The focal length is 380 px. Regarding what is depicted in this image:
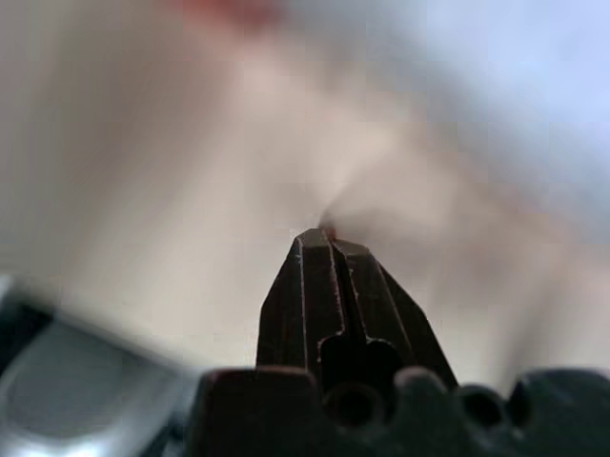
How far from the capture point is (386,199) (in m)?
0.106

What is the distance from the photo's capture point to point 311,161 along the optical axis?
10.0 cm

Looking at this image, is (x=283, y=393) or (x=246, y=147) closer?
(x=283, y=393)

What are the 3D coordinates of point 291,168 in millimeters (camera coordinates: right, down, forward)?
(-3, -16, 100)

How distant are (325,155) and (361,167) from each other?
0.011 metres

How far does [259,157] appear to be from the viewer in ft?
0.322

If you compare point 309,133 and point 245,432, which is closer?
point 245,432

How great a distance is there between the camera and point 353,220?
105 millimetres

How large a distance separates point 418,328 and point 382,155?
0.051m

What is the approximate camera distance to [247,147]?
9.7 centimetres

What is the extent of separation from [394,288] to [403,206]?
38 millimetres

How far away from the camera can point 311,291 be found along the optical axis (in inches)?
2.73

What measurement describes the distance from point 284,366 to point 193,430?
18 mm

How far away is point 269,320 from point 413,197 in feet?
0.192

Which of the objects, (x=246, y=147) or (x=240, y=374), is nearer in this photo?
(x=240, y=374)

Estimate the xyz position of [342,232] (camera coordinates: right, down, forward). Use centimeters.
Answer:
(1.2, 0.1, 10.6)

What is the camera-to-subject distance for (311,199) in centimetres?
10.3

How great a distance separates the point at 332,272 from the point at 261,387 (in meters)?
0.028

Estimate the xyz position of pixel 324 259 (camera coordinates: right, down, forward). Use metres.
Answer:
(0.005, 0.006, 0.078)

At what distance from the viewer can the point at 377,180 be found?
0.341ft

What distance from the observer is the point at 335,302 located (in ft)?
0.221
